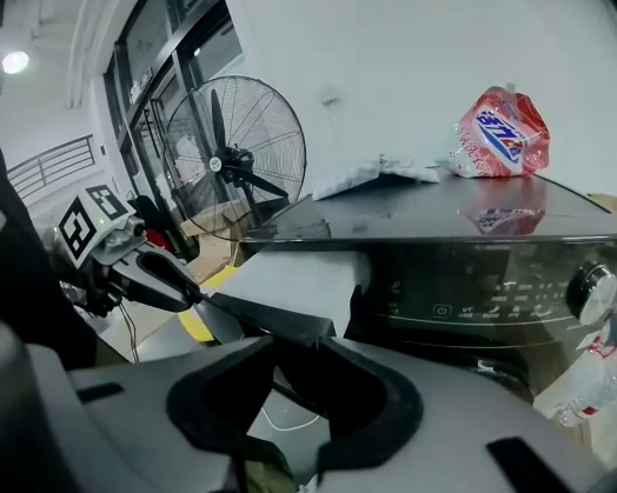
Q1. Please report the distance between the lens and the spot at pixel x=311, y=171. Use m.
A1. Seen from the camera, the spot at pixel x=311, y=171 lies at a depth of 0.924 m.

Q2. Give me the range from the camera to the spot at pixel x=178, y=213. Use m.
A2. Relative to the camera, the spot at pixel x=178, y=213 sits at a depth of 2.205 m.

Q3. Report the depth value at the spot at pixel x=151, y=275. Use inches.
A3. The spot at pixel x=151, y=275 sits 6.5 in from the camera.

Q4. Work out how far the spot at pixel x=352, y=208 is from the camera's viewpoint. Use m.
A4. The z-distance from the camera to the spot at pixel x=352, y=208 is 0.268 m.

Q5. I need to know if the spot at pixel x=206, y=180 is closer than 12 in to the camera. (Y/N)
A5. N

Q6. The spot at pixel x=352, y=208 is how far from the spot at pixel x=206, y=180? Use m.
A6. A string stretched from the spot at pixel x=206, y=180 to the spot at pixel x=352, y=208 would measure 0.785 m.

